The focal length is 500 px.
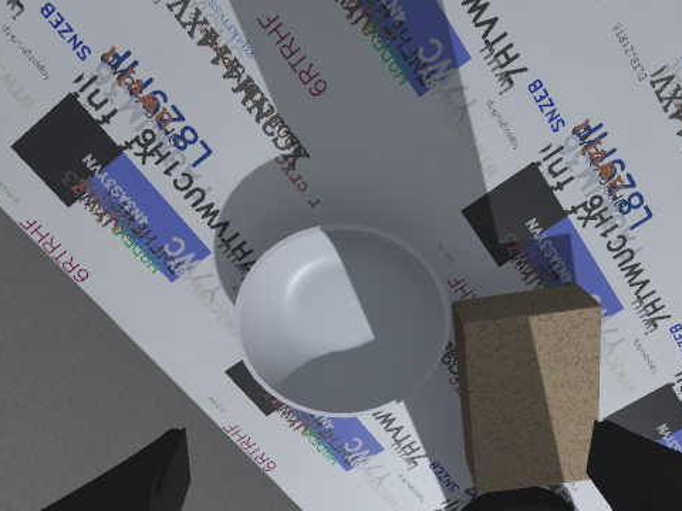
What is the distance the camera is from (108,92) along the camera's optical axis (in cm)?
25.3

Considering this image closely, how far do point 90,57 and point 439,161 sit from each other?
0.602 feet

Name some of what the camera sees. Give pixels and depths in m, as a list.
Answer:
- bowl (341, 320): 0.293 m
- box (527, 385): 0.280 m

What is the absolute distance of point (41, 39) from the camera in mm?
244

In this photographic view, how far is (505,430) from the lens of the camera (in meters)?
0.290

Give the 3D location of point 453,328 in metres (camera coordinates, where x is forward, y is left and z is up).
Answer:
(0.299, -0.067, -0.043)

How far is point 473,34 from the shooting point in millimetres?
246

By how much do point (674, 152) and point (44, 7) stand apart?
12.76 inches

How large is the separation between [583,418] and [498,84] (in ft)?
0.625

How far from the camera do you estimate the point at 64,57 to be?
247 millimetres

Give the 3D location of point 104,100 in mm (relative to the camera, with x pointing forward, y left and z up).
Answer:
(254, 120, 79)

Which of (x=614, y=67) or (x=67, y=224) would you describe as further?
(x=67, y=224)

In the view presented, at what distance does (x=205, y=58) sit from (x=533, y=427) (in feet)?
0.876

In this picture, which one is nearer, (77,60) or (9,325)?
(77,60)

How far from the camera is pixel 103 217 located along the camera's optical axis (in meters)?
0.275

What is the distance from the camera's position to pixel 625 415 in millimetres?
323

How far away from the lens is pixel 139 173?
267mm
